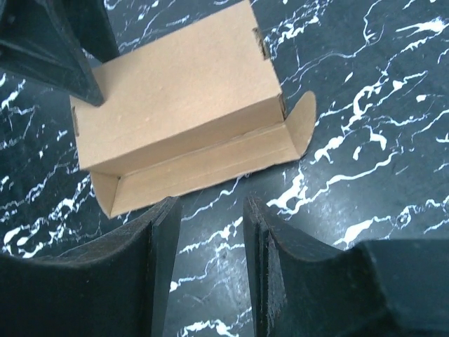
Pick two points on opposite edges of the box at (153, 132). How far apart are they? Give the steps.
Actual size ≈ 17.9 cm
Opposite edges: (80, 165), (276, 77)
Size in the image = √((276 − 80)² + (165 − 77)²) = 215 px
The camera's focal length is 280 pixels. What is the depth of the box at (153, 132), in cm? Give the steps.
Depth = focal length × actual size ÷ size in the image = 280 × 17.9 ÷ 215 = 23.3 cm
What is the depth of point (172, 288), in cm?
25.3
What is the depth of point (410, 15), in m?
0.238
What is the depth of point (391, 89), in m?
0.232
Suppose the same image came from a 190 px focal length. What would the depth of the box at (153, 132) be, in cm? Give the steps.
Depth = focal length × actual size ÷ size in the image = 190 × 17.9 ÷ 215 = 15.8 cm
